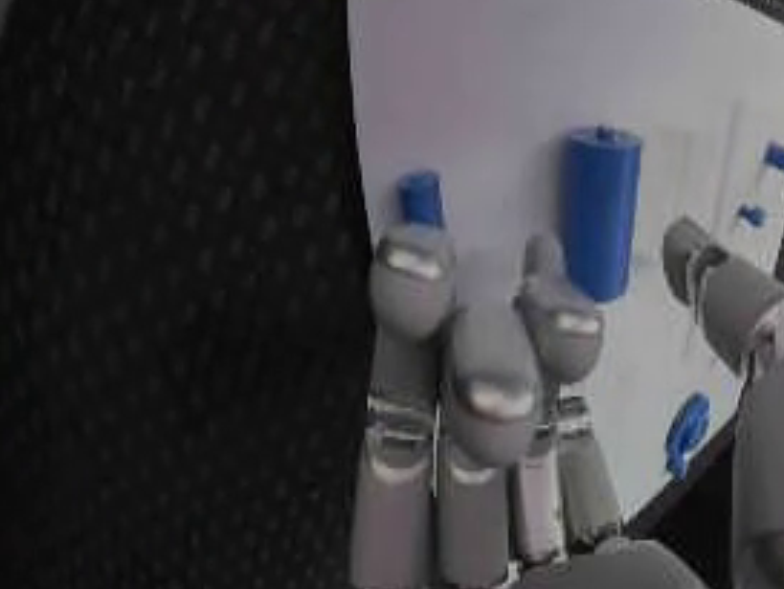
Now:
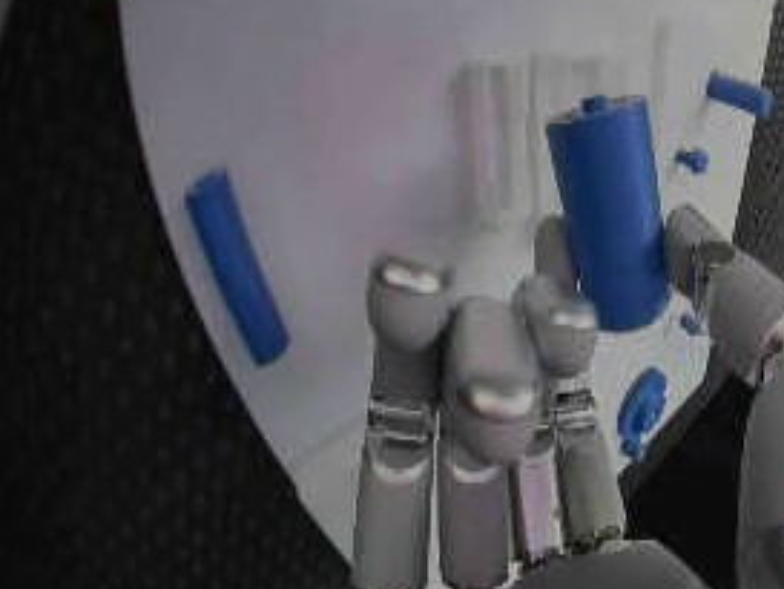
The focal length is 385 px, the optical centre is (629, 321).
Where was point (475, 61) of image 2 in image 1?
[609, 122]
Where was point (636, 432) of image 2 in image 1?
[681, 451]
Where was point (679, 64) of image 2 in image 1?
[745, 136]
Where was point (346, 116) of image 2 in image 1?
[517, 148]
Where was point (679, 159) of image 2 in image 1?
[741, 214]
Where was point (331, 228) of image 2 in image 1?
[492, 234]
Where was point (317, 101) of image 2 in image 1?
[498, 132]
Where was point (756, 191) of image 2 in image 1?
out of view
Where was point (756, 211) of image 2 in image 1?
out of view
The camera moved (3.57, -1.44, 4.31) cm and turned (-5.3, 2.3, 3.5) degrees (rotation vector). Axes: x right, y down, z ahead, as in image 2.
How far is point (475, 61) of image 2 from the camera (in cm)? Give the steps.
Match in image 1: (609, 122)
Lens distortion: too large to triangulate
Depth ≈ 12.5 cm
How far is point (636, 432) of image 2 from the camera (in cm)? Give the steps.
Match in image 1: (681, 451)
Lens distortion: too large to triangulate
Depth ≈ 34.1 cm
